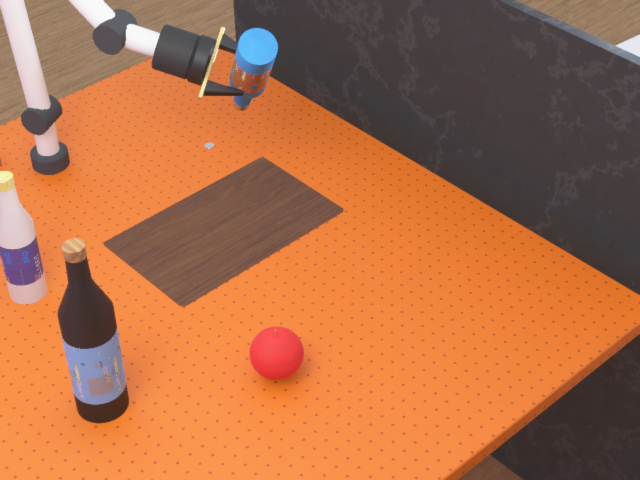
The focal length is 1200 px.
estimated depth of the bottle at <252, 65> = 5.9 feet.
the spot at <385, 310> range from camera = 6.2 feet.
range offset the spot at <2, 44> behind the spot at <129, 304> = 6.9 feet.
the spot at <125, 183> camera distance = 7.1 feet.
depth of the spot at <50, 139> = 7.1 feet.
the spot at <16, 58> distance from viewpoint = 6.7 feet.
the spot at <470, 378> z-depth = 5.9 feet.
